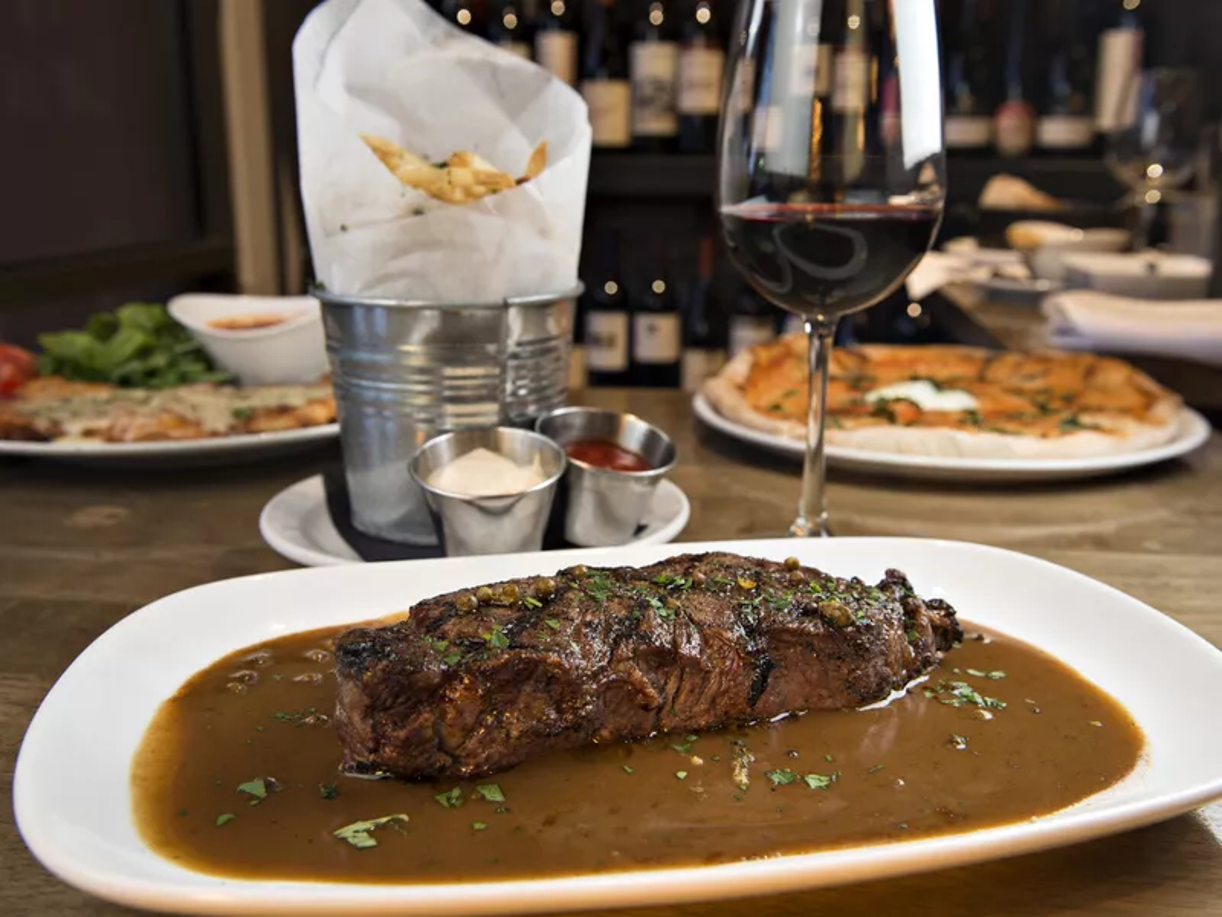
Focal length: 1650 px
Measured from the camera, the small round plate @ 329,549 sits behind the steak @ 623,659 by 163 mm.
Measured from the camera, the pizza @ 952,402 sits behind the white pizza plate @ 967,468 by 159 mm.
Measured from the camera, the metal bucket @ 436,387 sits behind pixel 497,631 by 161 mm.
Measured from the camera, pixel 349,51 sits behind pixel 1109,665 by 136 mm.
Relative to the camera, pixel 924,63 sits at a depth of 681 mm.
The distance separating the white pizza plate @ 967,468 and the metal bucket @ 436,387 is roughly 284 mm.
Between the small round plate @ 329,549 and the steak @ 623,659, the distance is 211 mm.
